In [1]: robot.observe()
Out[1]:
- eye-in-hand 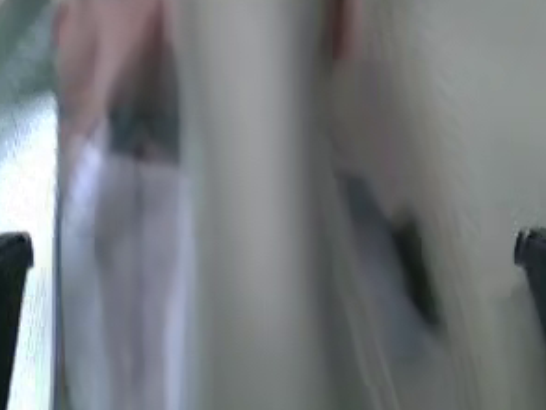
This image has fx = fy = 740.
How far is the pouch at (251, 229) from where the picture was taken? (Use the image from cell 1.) 8 centimetres.
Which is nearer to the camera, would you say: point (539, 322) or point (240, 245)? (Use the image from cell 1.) Point (240, 245).
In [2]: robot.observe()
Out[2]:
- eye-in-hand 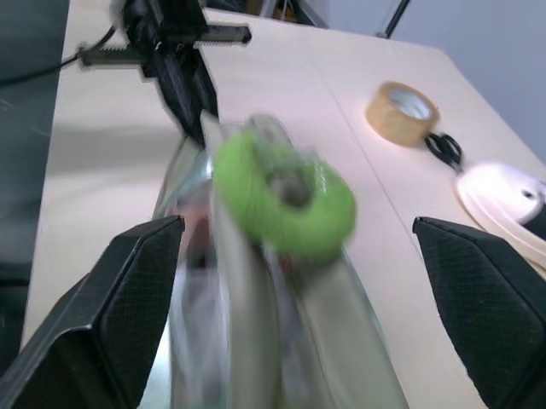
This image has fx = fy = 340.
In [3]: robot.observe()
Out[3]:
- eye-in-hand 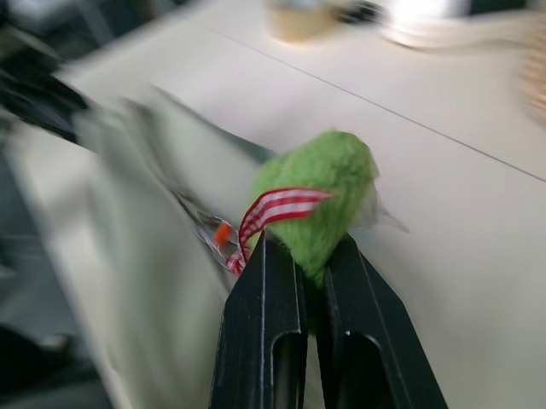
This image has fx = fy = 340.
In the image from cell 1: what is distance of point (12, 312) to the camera 9 centimetres.
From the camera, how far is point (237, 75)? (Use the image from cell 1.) 8 centimetres.
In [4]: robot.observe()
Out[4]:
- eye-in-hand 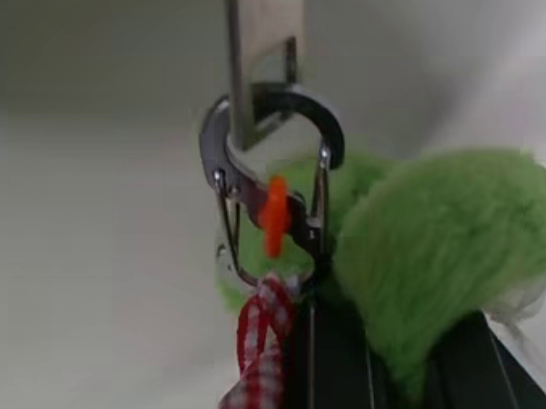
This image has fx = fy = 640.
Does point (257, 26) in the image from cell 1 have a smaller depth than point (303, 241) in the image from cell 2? Yep.
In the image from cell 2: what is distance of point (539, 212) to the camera 42 centimetres.
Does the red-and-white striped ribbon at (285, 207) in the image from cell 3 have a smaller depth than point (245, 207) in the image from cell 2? Yep.
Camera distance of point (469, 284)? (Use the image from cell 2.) 7 centimetres.
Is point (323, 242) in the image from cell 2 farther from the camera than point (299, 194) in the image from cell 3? Yep.
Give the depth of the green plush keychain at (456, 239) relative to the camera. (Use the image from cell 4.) 7 centimetres.
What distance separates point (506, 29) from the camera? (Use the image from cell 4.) 13 centimetres.
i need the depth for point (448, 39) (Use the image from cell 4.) 13 centimetres.
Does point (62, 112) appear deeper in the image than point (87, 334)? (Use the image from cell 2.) Yep.
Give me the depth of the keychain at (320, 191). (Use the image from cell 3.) 7 centimetres.
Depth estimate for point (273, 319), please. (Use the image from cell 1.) 8 centimetres.
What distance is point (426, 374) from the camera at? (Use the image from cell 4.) 7 centimetres.
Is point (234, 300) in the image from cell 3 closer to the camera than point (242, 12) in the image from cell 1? Yep.
